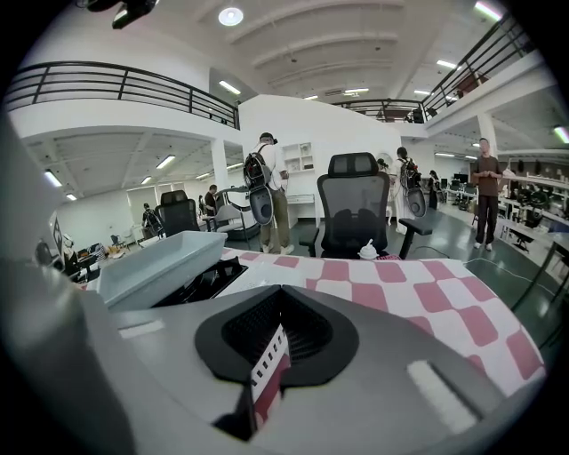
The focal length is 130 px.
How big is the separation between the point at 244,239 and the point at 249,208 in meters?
0.650

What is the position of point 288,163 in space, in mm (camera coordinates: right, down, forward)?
(132, -1425, 3052)

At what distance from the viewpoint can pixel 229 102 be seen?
327.9cm

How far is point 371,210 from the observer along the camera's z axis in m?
0.857

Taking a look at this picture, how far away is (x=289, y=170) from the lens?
3.094 meters

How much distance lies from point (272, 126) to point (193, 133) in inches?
75.02

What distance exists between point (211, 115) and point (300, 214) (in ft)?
11.821

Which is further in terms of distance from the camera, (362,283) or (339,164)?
(339,164)

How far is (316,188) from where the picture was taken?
2.971m

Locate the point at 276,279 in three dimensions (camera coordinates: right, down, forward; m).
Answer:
(-0.011, 0.091, 0.207)

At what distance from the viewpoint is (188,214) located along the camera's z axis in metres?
1.527

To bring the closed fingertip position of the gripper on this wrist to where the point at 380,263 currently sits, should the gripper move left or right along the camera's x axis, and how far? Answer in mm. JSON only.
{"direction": "right", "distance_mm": 272}

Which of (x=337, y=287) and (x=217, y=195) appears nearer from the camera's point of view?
(x=337, y=287)

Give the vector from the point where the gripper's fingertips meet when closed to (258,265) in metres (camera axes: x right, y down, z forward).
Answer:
(-0.039, 0.025, 0.134)

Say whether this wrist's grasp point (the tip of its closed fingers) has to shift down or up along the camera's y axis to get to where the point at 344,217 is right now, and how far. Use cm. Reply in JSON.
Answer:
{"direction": "up", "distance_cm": 9.8}

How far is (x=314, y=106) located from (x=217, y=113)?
8.704 ft

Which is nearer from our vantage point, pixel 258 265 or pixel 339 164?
pixel 258 265

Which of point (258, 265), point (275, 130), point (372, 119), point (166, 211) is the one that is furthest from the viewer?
point (275, 130)

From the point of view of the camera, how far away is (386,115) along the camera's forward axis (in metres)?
3.081

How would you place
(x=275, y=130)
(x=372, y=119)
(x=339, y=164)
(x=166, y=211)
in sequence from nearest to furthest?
(x=339, y=164) → (x=166, y=211) → (x=372, y=119) → (x=275, y=130)

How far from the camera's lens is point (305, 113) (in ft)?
8.727

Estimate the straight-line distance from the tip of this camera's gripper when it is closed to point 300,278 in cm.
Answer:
11.2

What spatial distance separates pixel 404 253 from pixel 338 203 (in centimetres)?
55.1

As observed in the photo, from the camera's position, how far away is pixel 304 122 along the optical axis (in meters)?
2.719

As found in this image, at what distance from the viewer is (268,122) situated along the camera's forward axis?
302.1 cm

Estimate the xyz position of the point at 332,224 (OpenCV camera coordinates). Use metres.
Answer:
(0.367, 0.007, 0.969)

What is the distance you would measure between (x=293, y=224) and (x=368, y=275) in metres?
2.978
